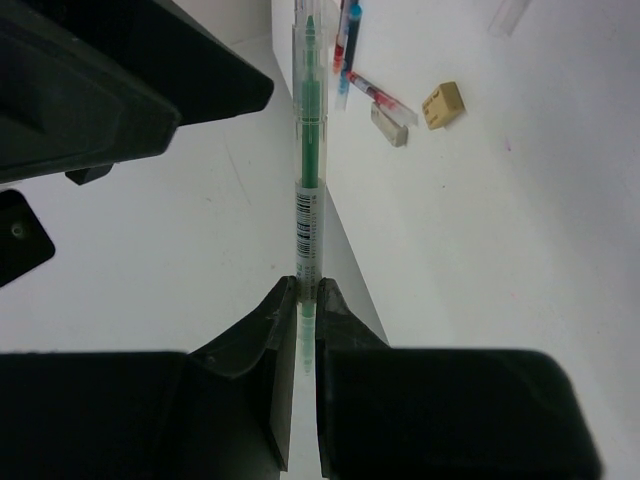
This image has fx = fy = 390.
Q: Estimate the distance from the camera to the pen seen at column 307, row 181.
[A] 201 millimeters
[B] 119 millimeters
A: [B]
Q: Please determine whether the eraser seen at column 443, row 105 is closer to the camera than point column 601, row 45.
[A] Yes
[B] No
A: [B]
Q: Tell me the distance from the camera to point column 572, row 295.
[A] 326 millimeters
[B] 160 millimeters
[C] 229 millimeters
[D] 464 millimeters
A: [C]
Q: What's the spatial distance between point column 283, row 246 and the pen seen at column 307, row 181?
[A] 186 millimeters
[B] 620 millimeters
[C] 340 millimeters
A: [B]
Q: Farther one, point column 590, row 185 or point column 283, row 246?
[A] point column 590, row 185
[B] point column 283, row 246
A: [B]
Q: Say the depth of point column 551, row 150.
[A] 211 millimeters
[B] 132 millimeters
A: [A]
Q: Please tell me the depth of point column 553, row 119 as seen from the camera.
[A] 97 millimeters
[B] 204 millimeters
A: [B]
